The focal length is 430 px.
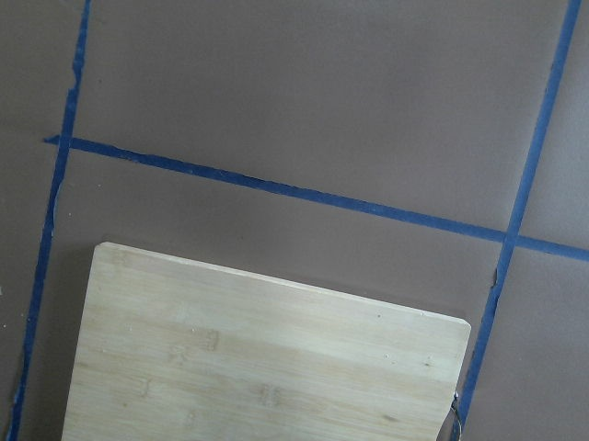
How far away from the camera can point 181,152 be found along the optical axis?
0.38 metres

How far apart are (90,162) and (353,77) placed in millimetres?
243

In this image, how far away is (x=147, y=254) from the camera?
37.0 cm

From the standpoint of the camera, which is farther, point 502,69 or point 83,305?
point 83,305

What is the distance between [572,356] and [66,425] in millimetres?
463

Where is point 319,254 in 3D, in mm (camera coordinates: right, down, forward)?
(22, 31, 381)

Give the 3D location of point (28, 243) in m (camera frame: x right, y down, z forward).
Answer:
(-0.241, 0.022, 0.384)

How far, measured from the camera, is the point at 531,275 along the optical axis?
38.0 centimetres

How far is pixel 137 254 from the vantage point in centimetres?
36.9

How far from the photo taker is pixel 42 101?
37.3 centimetres

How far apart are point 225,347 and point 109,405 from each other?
118mm

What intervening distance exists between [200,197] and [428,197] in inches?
7.95

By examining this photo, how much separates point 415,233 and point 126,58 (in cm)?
29.6

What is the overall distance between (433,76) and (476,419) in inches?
12.32

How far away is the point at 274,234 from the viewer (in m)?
0.38

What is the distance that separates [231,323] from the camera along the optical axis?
0.37 meters

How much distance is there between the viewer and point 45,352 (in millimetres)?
393

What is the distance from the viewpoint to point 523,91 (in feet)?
1.20

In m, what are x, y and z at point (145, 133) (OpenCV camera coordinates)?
(-0.132, -0.075, 0.374)
